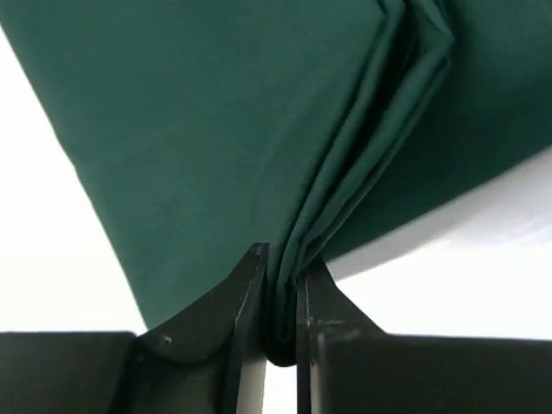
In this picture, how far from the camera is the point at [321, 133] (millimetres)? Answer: Roughly 185 mm.
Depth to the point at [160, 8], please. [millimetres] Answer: The camera is 216 mm from the point at [160, 8].
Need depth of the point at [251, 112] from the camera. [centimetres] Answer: The depth is 20.6 cm.
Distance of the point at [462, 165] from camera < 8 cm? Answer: Nope.
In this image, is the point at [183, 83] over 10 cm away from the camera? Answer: Yep.
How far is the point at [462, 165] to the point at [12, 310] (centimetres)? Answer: That's roughly 38.9 cm.
